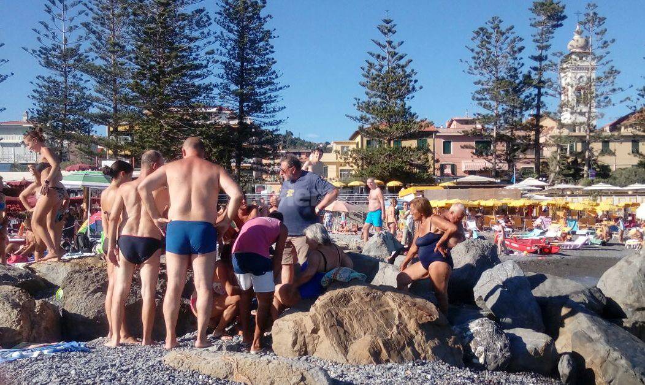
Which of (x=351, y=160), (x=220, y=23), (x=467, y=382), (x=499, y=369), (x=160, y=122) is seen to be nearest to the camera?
(x=467, y=382)

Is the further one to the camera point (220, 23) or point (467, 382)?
point (220, 23)

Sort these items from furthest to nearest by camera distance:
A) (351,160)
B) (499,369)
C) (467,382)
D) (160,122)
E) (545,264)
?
(351,160)
(160,122)
(545,264)
(499,369)
(467,382)

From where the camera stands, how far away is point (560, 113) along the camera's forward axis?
3822 cm

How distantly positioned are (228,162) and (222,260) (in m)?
23.6

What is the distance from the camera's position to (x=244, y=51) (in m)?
29.2

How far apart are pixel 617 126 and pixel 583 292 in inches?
1497

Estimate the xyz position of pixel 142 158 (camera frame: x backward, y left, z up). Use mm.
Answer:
(-5031, 1585, 300)

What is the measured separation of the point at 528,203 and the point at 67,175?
52.3 feet

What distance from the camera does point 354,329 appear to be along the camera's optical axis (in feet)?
14.7

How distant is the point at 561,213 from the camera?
887 inches

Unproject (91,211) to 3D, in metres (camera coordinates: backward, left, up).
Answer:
(-16.20, 6.55, -0.55)

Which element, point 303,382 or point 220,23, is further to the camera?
point 220,23

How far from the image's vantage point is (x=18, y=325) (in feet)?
15.6

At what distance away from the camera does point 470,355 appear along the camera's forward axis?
4.97m

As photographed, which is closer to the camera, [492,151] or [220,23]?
[220,23]

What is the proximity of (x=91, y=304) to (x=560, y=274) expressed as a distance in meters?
10.1

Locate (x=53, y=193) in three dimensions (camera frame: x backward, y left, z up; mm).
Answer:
(-7012, 3301, -11)

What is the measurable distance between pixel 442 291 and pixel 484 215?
17.1m

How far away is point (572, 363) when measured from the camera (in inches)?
209

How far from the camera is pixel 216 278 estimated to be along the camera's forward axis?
5238 mm

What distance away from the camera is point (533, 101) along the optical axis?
3750 cm

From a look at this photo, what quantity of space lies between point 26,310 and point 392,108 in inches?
1220
